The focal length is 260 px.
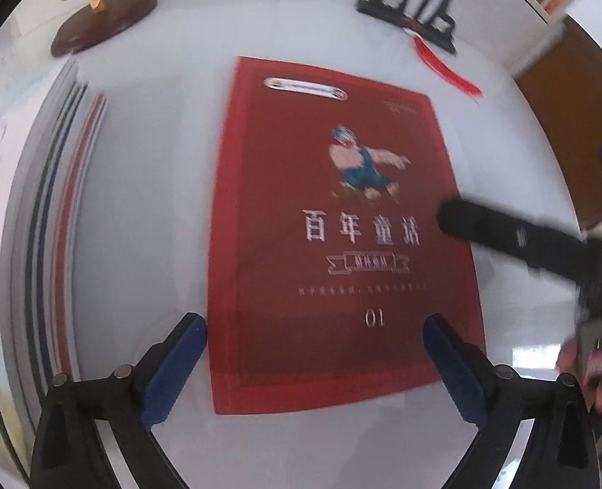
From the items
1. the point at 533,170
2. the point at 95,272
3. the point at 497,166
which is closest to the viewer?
the point at 95,272

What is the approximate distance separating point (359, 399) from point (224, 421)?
71 millimetres

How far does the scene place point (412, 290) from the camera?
0.143m

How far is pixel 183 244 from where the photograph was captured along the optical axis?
126mm

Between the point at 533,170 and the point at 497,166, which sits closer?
the point at 497,166

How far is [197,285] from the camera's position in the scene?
12.2cm

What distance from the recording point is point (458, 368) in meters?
0.069

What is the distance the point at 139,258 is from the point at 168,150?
2.56 inches

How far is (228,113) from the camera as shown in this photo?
0.146 metres

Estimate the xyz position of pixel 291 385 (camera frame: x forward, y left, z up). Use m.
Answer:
(0.115, 0.005, -0.068)

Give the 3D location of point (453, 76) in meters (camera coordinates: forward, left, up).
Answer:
(0.229, -0.181, 0.203)

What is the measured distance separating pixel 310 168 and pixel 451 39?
1.128 ft

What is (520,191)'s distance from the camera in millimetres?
209

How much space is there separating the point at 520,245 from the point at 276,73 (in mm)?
185

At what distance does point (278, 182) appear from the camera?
0.141 m

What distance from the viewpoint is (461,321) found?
0.146m

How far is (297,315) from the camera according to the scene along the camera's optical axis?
124 mm

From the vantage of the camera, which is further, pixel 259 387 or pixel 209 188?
pixel 209 188

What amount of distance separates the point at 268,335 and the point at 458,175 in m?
0.186

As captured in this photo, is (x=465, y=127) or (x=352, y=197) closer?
(x=352, y=197)

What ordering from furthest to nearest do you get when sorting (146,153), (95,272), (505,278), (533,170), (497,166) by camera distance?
(533,170) > (497,166) > (505,278) > (146,153) > (95,272)

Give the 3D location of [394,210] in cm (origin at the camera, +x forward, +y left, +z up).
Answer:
(15.3, -5.7, 2.1)

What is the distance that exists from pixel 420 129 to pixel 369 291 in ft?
0.452
